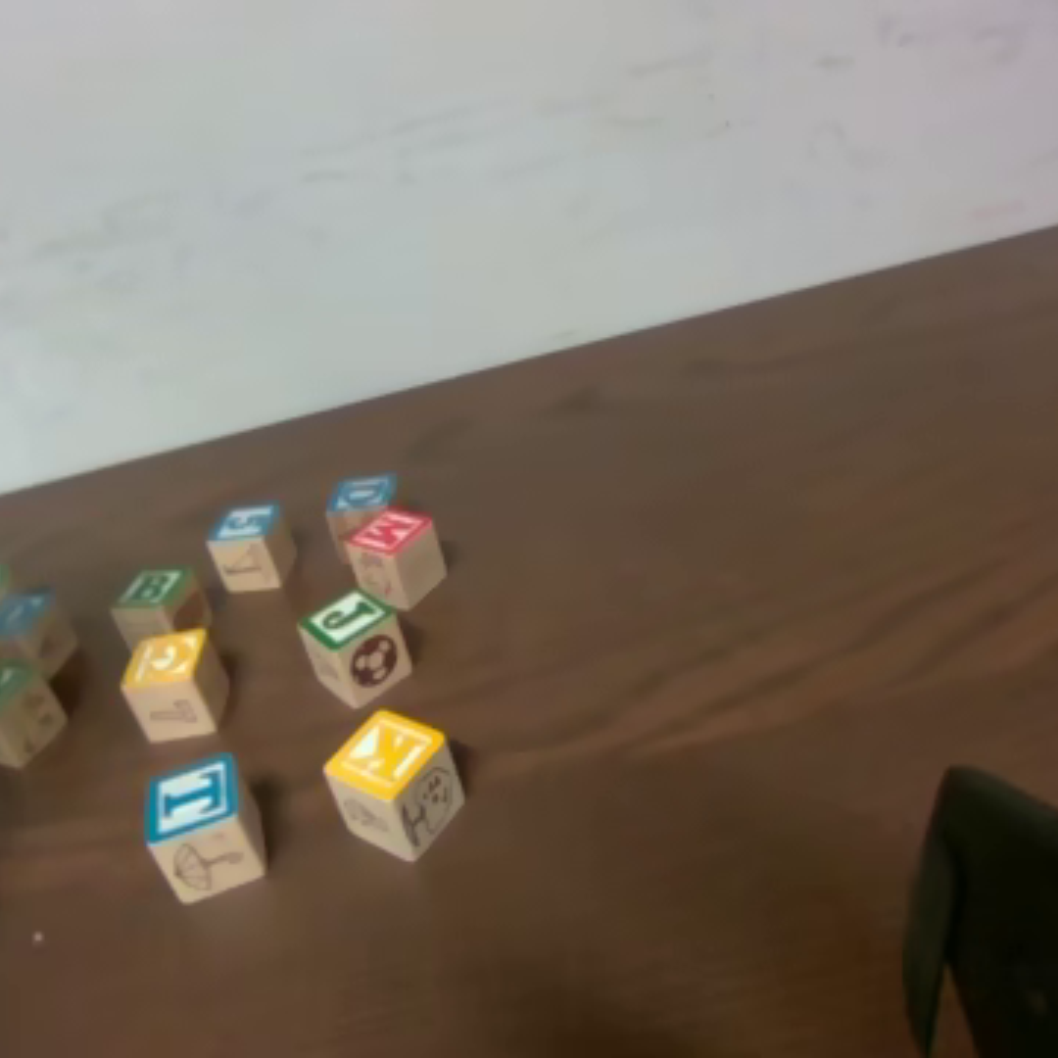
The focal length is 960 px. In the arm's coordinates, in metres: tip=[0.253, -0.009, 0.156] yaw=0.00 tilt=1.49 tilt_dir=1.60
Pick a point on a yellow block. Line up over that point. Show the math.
Yellow block: at (395, 745)
Going straight down, the gripper lands: below the image
Gap right in the image ≈ -0.043 m
Gap up in the image ≈ 0.164 m
Image right, in the arm's axes = (cos(yaw), sin(yaw)) = (cos(0.00), sin(0.00)) = (1.000, 0.000)
Image up, in the arm's axes = (-sin(yaw), cos(yaw)) = (0.000, 1.000)
Move = gap right * image right + gap up * image up = -0.043 * (1.000, 0.000) + 0.164 * (0.000, 1.000) = (-0.043, 0.164) m
Target = tip + move = (0.253, -0.009) + (-0.043, 0.164) = (0.210, 0.155) m
Distance to move = sqrt((-0.043)^2 + 0.164^2) = 0.170 m
Lined up to begin with (within 0.02 m)? 0.170 >= 0.02, so no
